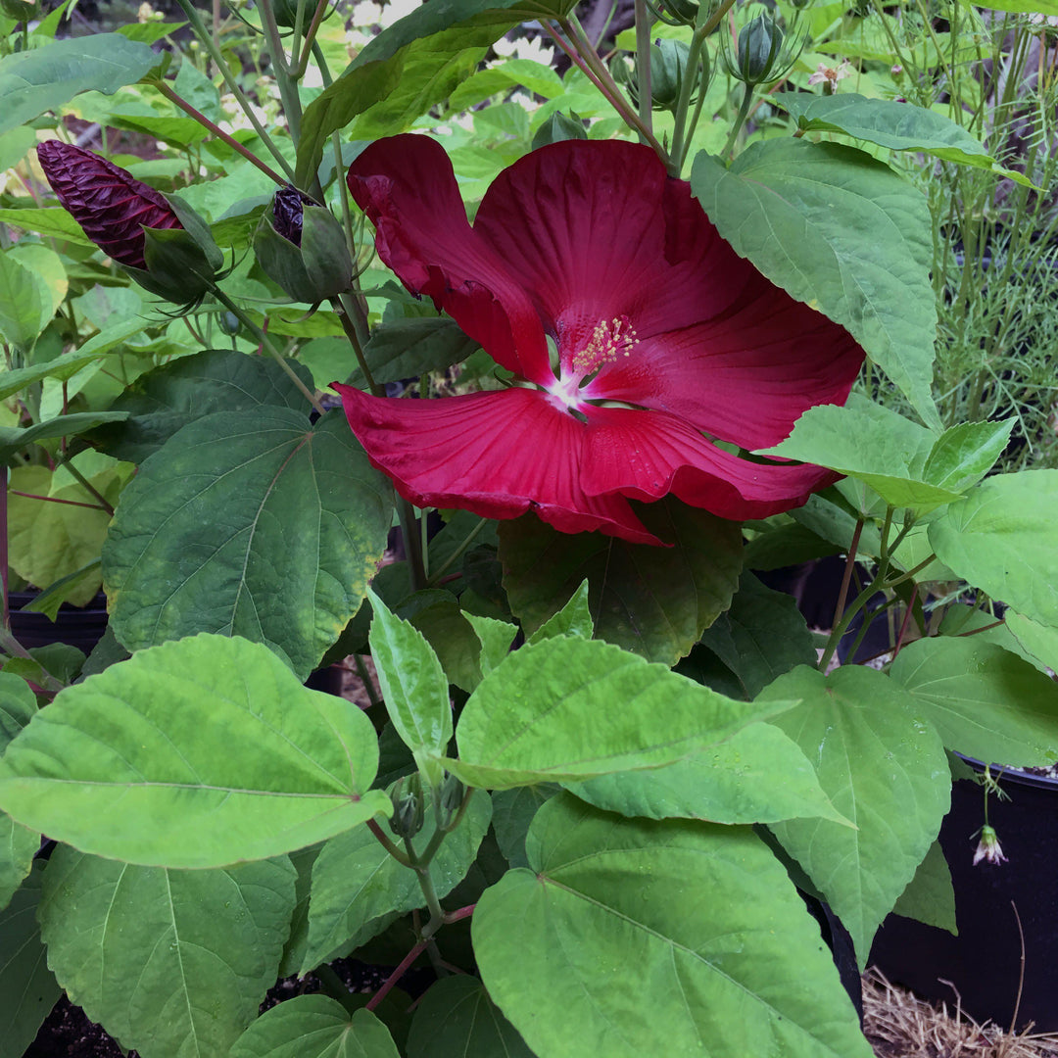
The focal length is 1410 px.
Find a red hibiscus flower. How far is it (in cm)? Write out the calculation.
Position in the image: (608, 343)
Endpoints: (351, 190), (833, 478)
Size in pixels = sqrt((833 - 351)**2 + (478 - 190)**2) = 561 px
True size ~ 20.2 cm
Depth = focal length * true size / size in pixels = 1410 * 20.2 / 561 = 50.8 cm
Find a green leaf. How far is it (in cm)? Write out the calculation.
Position in the image: (585, 715)
Endpoints: (458, 728), (769, 705)
Size in pixels = sqrt((769 - 458)**2 + (728 - 705)**2) = 312 px
True size ~ 8.1 cm
Depth = focal length * true size / size in pixels = 1410 * 8.1 / 312 = 36.6 cm
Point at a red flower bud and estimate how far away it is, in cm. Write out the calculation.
Position in the image: (105, 200)
Endpoints: (38, 144), (146, 264)
Size in pixels = sqrt((146 - 38)**2 + (264 - 144)**2) = 161 px
True size ~ 5.2 cm
Depth = focal length * true size / size in pixels = 1410 * 5.2 / 161 = 45.5 cm
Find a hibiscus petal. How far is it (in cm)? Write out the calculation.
Position in the image: (661, 290)
Endpoints: (503, 172), (842, 401)
Size in pixels = sqrt((842 - 503)**2 + (401 - 172)**2) = 409 px
True size ~ 15.0 cm
Depth = focal length * true size / size in pixels = 1410 * 15.0 / 409 = 51.7 cm
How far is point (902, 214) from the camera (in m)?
0.469
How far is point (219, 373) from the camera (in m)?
0.564
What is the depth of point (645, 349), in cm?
52.8
